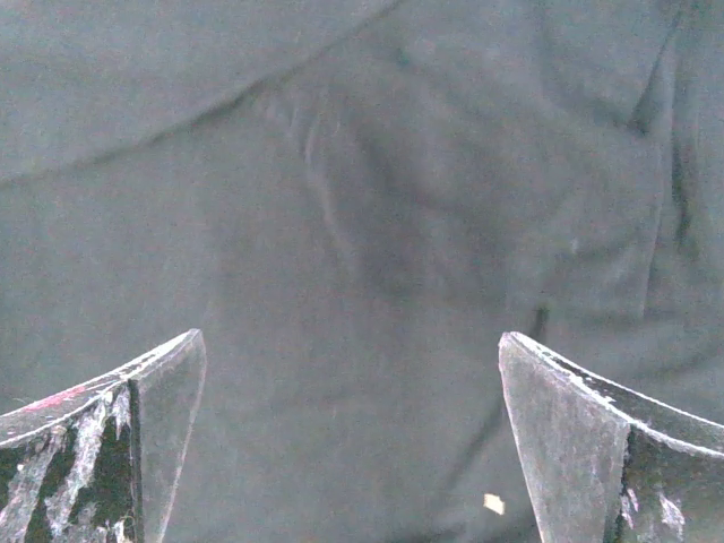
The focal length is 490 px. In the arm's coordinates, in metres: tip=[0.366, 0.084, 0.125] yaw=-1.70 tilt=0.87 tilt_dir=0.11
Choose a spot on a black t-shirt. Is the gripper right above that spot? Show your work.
Black t-shirt: pixel (359, 183)
Spot straight below the gripper: (411, 307)
Gap right in the image ≈ -0.028 m
Gap up in the image ≈ 0.064 m
Image right, in the arm's axes = (cos(yaw), sin(yaw)) = (cos(-1.70), sin(-1.70)) = (-0.129, -0.992)
Image up, in the arm's axes = (-sin(yaw), cos(yaw)) = (0.992, -0.129)
Move = gap right × image right + gap up × image up = -0.028 × (-0.129, -0.992) + 0.064 × (0.992, -0.129) = (0.067, 0.020) m
New position = tip + move = (0.366, 0.084) + (0.067, 0.020) = (0.433, 0.104) m
Length of the move = √(0.067² + 0.020²) = 0.070 m
Lined up (within 0.02 m)? 0.070 ≥ 0.02, so no
